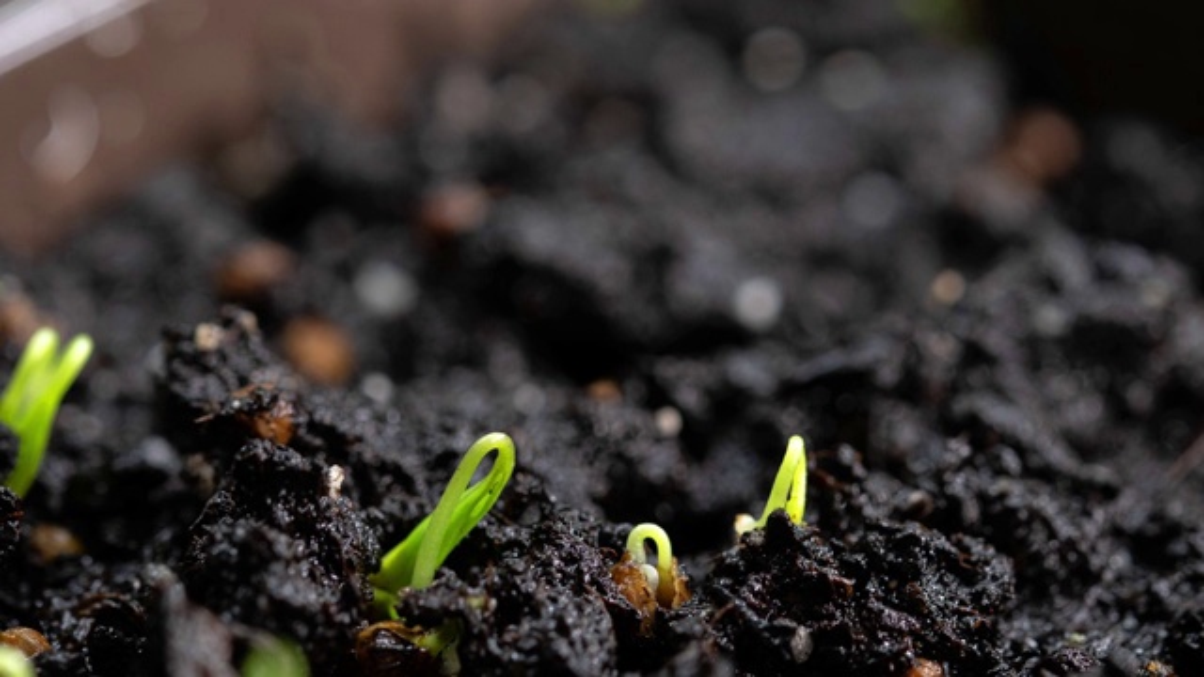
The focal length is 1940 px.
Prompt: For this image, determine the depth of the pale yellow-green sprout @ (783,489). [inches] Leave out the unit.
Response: 4.9

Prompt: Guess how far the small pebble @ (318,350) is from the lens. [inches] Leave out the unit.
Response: 6.7

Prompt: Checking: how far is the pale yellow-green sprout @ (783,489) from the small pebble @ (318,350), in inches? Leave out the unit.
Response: 2.3

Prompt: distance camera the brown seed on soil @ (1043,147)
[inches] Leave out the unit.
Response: 8.0

